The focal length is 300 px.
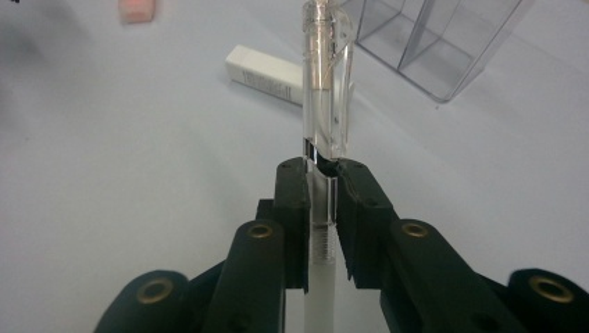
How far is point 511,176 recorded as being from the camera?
0.619 feet

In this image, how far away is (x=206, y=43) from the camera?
24.3 centimetres

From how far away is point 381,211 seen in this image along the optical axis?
74mm

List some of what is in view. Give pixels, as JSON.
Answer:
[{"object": "clear pen", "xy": [324, 83]}]

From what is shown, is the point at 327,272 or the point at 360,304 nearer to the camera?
the point at 327,272

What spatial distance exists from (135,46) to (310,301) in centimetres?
24.2

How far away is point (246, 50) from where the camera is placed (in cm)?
21.1

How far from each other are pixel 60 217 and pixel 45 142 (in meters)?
0.059

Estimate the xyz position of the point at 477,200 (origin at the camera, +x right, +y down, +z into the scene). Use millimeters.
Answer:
(111, 21, 181)

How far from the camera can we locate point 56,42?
0.245m

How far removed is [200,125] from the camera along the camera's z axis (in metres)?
0.207

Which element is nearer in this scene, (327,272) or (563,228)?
(327,272)

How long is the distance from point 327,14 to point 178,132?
14.9 centimetres

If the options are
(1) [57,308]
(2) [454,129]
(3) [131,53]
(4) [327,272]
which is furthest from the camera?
(3) [131,53]

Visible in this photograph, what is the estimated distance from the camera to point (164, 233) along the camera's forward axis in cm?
17.2

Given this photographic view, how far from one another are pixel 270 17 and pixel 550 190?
240 mm

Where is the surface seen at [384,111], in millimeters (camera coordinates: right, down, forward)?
(63, -38, 212)

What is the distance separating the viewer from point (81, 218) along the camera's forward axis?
17.6 centimetres
